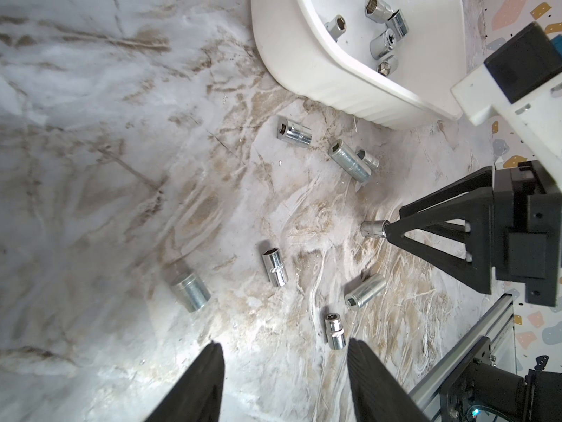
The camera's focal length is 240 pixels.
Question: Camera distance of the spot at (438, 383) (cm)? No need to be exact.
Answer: Close to 32 centimeters.

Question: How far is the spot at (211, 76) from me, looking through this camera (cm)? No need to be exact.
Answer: The spot at (211, 76) sits about 17 centimeters away.

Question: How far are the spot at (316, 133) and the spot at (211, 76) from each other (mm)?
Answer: Roughly 99 millimeters.

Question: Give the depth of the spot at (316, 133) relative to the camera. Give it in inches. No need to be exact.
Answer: Estimated at 9 inches.

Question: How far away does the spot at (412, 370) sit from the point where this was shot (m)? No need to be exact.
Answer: I'd say 0.29 meters.

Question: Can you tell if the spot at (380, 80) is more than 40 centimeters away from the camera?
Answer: no

